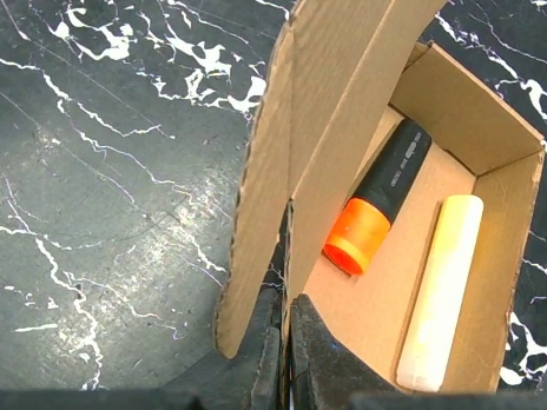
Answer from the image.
1. Give me the side offset to the pale yellow handle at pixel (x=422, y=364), measured from the fingertips. Roughly is fine.
0.07 m right.
2. Distance, please: fingertips to the marker at pixel (x=363, y=224). Roughly is fine.
0.12 m.
3. Distance of the pale yellow handle from the lens? Roughly is fine.
0.26 m.
